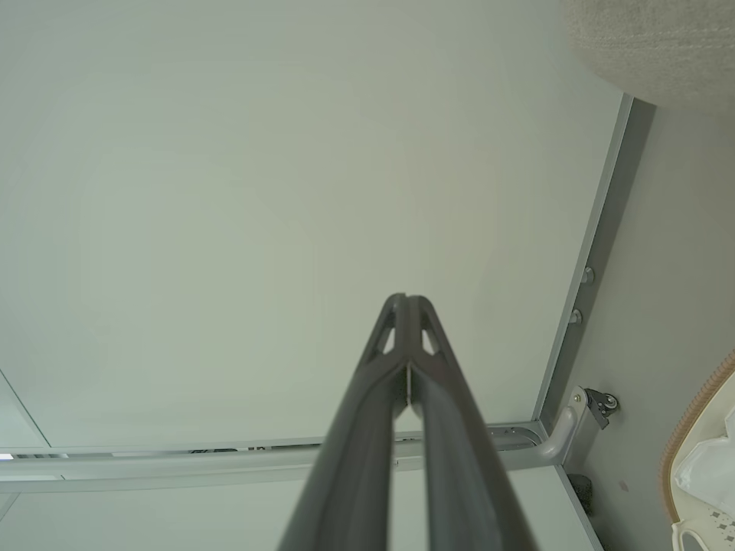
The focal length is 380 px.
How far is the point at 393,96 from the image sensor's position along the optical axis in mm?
570

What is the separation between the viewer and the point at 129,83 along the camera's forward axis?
0.55 meters

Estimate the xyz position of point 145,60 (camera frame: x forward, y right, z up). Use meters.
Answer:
(0.541, -0.315, 0.305)

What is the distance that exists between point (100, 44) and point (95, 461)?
0.82m

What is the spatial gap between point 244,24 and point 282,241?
0.33 m

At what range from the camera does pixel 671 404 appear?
0.57 metres

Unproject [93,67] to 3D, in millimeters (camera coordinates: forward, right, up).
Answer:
(540, -389, 295)

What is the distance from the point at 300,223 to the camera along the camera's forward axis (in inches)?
26.08

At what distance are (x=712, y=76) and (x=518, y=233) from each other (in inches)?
20.00

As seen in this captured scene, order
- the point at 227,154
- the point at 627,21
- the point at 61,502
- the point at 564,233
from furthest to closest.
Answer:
the point at 61,502, the point at 564,233, the point at 227,154, the point at 627,21

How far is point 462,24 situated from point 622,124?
312 millimetres

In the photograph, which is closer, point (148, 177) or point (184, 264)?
point (148, 177)

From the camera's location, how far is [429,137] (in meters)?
0.60

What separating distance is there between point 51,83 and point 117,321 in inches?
16.19

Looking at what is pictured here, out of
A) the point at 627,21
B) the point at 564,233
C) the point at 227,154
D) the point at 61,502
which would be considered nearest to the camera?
the point at 627,21

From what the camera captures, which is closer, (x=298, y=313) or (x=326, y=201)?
(x=326, y=201)

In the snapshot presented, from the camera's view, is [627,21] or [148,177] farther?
[148,177]

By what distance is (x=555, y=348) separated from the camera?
813 mm

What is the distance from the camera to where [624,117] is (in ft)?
1.89

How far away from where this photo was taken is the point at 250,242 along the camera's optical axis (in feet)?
2.22

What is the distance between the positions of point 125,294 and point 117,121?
1.004 ft

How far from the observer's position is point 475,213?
0.66 metres

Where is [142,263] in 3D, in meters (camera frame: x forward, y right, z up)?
(0.682, -0.394, 0.021)
